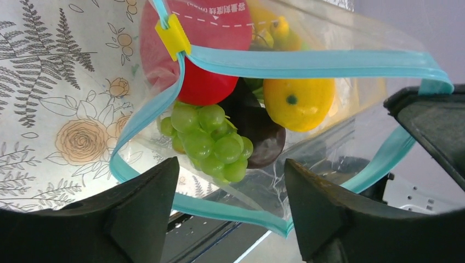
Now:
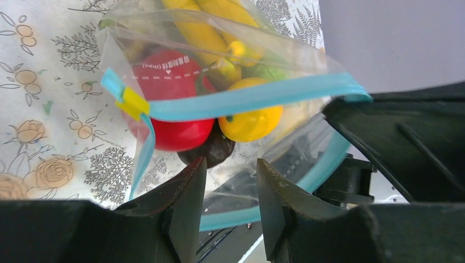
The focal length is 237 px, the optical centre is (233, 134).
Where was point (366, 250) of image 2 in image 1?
on the gripper
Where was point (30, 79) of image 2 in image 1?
[127, 42]
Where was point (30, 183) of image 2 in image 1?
[111, 132]
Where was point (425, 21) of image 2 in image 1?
[450, 53]
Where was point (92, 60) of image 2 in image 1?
hidden
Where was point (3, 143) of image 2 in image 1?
[99, 93]
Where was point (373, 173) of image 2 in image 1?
[388, 182]
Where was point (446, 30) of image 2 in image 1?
out of view
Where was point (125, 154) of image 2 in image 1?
hidden
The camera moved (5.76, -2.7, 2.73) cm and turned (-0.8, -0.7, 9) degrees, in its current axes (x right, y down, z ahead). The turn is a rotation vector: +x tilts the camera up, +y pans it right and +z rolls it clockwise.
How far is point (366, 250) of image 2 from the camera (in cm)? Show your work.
Same point in image 1: it moves with the camera, so can't triangulate
Depth ≈ 3.2 cm
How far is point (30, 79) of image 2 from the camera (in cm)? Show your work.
Same point in image 1: (127, 42)
Lens distortion: small
With the camera's turn undone = (127, 42) rotated by (0.8, 0.7, -9) degrees = (117, 56)
Disparity in x = 117 − 30 = 87 px
Pixels from centre = 117 − 233 = -116 px
Depth = (focal length × move right − pixels from centre × move ahead) ÷ disparity = (237 × 5.76 − (-116) × 2.73) ÷ 87 = (1365.12 − (-316.68)) ÷ 87 = 1681.8 ÷ 87 = 19.3 cm
